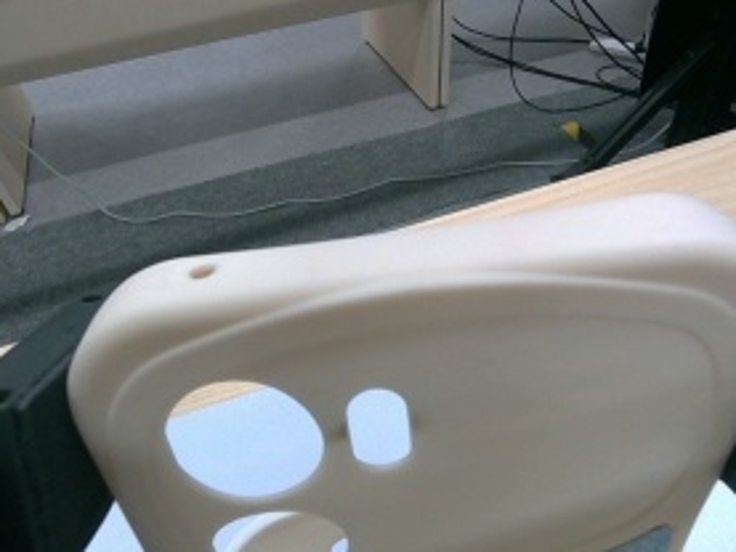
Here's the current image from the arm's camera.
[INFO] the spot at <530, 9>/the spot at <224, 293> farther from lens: the spot at <530, 9>
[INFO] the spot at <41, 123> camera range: 1.80 m
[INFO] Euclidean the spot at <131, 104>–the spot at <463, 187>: 1.14 m
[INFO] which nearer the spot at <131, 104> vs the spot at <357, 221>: the spot at <357, 221>
